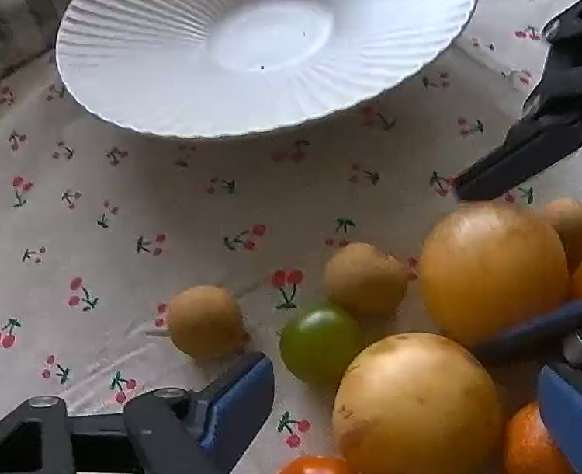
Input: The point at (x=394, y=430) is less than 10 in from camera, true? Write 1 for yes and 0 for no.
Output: 1
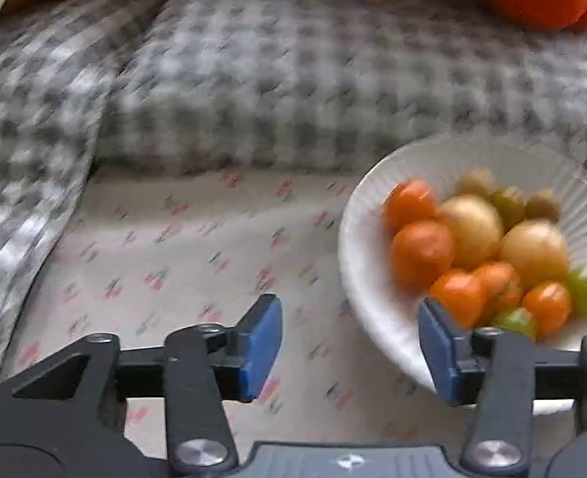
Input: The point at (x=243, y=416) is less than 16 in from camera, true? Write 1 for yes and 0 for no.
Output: 1
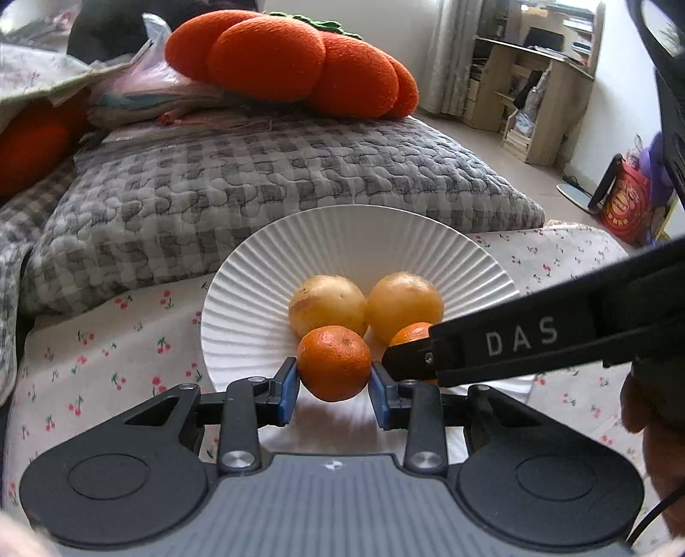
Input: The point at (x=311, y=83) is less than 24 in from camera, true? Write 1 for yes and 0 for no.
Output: 1
